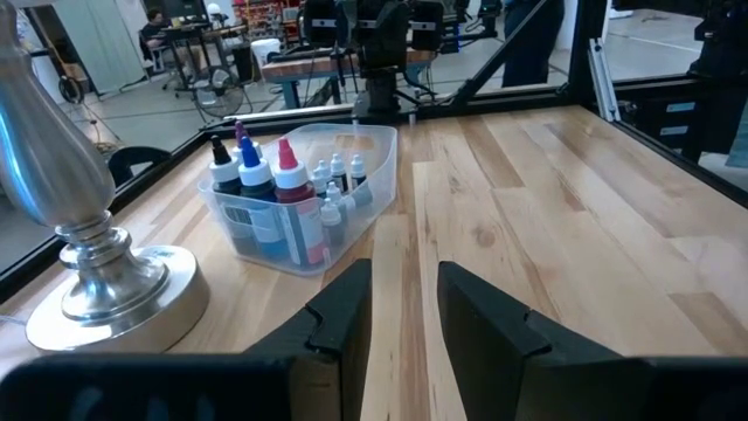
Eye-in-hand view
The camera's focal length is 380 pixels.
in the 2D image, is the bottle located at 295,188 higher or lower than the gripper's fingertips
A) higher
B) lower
A
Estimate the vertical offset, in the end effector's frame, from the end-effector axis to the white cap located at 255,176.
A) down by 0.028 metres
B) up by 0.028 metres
A
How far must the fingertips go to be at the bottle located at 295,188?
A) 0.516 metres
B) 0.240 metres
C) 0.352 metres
B
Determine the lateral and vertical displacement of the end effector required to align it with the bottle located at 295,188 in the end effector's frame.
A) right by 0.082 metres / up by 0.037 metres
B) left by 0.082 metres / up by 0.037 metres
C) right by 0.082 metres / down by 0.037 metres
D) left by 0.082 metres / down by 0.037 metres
D
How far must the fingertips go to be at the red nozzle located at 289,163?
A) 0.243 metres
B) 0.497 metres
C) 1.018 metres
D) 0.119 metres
A
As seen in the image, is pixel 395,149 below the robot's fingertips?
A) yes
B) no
B
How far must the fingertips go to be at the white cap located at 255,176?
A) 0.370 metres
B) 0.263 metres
B
